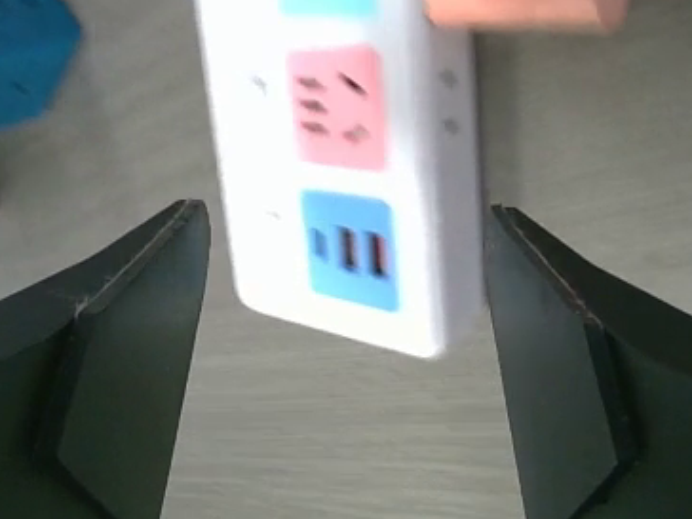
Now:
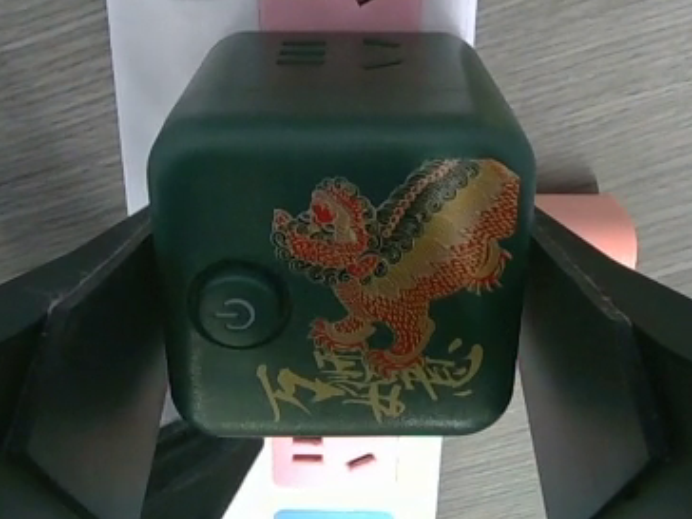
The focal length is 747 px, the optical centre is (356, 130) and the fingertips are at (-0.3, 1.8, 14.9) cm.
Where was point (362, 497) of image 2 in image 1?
[363, 180]
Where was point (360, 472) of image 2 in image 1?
[359, 149]
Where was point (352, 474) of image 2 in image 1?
[351, 151]
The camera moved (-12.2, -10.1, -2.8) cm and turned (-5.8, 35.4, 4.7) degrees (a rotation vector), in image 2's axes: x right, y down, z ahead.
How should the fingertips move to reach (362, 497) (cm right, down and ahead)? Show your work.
Same point in image 1: (363, 180)
Lens distortion: small
With the camera's turn undone = (363, 180) rotated by (5.8, -35.4, -4.7) degrees = (-162, 126)
Disparity in x = -162 − 362 = -524 px
Pixels from centre = -162 − 356 = -518 px
Depth = (focal length × move right − pixels from centre × move ahead) / disparity = (747 × (-12.2) − (-518) × (-2.8)) / (-524) = (-9113.4 − 1450.4) / (-524) = -10563.8 / (-524) = 20.2 cm
Right of the camera = (x − centre x) × depth / focal length = (362 − 356) × 20.2 / 747 = 0.2 cm
Down from the camera = (y − centre y) × depth / focal length = (497 − 130) × 20.2 / 747 = 9.9 cm
Offset = (right, down, depth) − fingertips = (0.2, 9.9, 20.2) − (-0.3, 1.8, 14.9) = (0.5, 8.1, 5.3) cm
Would the fingertips close on that exact spot? no
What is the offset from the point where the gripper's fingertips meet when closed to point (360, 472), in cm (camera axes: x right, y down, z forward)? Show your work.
Same point in image 1: (359, 149)
Lens distortion: small
With the camera's turn undone = (359, 149) rotated by (5.8, -35.4, -4.7) degrees = (-173, 88)
Disparity in x = -173 − 360 = -533 px
Pixels from centre = -173 − 356 = -529 px
Depth = (focal length × move right − pixels from centre × move ahead) / disparity = (747 × (-12.2) − (-529) × (-2.8)) / (-533) = (-9113.4 − 1481.2) / (-533) = -10594.6 / (-533) = 19.9 cm
Right of the camera = (x − centre x) × depth / focal length = (360 − 356) × 19.9 / 747 = 0.1 cm
Down from the camera = (y − centre y) × depth / focal length = (472 − 130) × 19.9 / 747 = 9.1 cm
Offset = (right, down, depth) − fingertips = (0.1, 9.1, 19.9) − (-0.3, 1.8, 14.9) = (0.4, 7.3, 5.0) cm
Would the fingertips close on that exact spot? no
